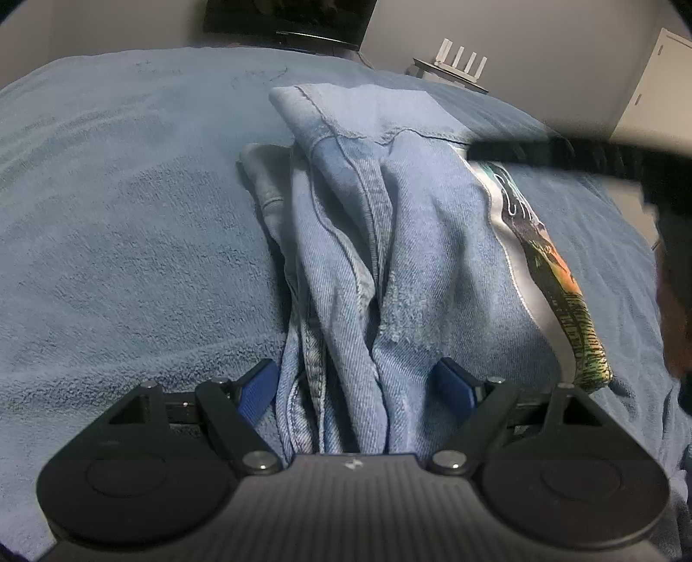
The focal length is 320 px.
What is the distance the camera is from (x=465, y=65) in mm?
1373

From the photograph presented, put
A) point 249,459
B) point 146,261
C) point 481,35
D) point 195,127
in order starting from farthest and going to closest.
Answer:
point 481,35 → point 195,127 → point 146,261 → point 249,459

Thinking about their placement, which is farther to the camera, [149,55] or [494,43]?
[494,43]

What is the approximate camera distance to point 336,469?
0.060 m

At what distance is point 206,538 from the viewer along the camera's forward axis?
38 millimetres

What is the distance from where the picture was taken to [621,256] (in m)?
0.456

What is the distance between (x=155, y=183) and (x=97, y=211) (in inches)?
2.27

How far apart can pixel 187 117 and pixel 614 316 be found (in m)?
0.623

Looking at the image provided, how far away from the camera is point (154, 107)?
30.7 cm

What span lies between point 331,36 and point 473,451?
156.5cm

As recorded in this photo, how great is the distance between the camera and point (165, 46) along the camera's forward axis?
982 millimetres

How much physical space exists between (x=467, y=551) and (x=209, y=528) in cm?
4.3

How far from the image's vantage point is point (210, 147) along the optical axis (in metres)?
0.278

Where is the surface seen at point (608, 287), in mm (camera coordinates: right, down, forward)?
(388, -6, 380)

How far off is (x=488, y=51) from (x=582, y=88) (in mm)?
831

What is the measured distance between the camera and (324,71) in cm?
55.8

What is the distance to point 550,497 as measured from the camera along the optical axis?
0.044 m

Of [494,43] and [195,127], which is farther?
[494,43]

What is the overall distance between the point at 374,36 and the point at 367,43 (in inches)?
2.09

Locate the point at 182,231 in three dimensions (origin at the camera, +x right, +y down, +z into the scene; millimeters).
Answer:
(-117, -40, 194)

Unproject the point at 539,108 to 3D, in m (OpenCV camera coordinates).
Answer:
(1.195, -1.185, 1.589)

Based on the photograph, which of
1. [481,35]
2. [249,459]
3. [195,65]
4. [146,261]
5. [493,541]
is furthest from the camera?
[481,35]

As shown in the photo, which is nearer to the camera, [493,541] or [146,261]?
[493,541]
